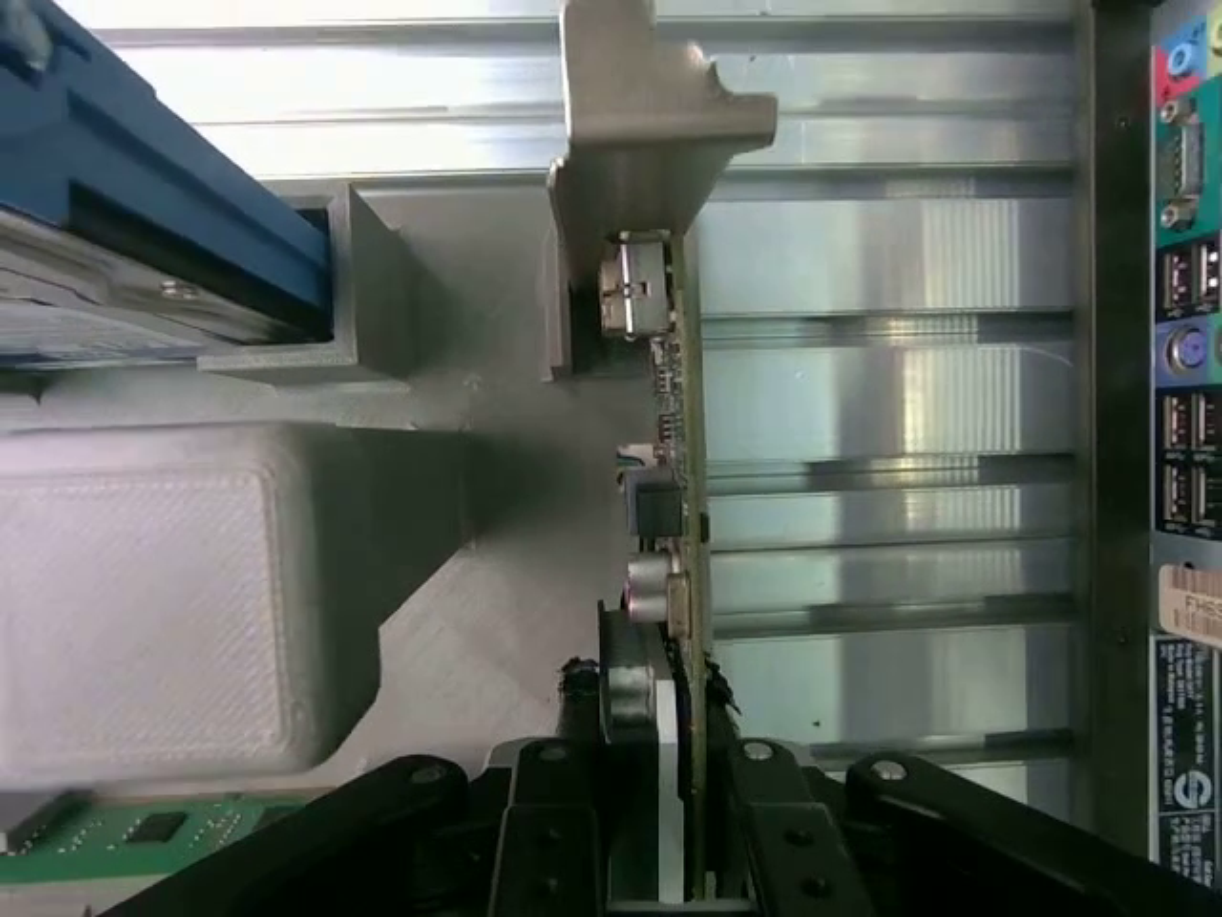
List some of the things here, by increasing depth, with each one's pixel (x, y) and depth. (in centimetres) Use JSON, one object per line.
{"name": "white plastic box", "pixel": [199, 600], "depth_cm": 5.7}
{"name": "blue device", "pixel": [88, 149], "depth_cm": 8.1}
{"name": "green circuit board", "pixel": [167, 835], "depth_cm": 18.2}

